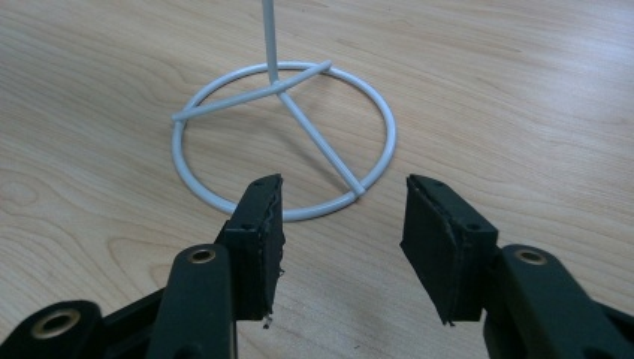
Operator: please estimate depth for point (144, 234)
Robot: 0.158 m.
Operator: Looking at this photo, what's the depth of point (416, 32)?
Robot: 0.283 m.
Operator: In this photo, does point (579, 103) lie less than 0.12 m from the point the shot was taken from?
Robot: No.
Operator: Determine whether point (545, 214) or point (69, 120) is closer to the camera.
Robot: Point (545, 214).
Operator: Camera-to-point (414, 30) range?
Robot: 0.285 m.
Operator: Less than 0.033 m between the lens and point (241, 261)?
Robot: No.
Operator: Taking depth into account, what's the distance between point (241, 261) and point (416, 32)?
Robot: 0.277 m.
